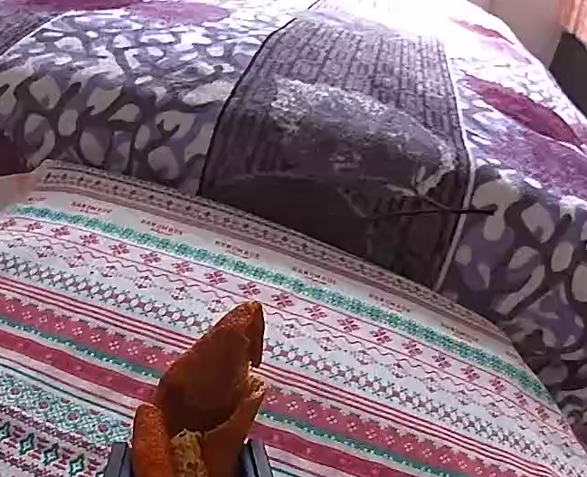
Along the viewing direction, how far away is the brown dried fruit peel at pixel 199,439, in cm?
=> 10.1 cm.
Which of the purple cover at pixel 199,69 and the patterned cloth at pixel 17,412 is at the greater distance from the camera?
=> The purple cover.
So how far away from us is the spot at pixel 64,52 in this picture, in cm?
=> 59.0 cm.
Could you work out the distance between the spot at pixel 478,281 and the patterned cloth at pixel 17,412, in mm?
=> 437 mm.
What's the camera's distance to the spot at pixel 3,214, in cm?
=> 46.8 cm.
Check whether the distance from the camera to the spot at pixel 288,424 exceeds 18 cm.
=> Yep.
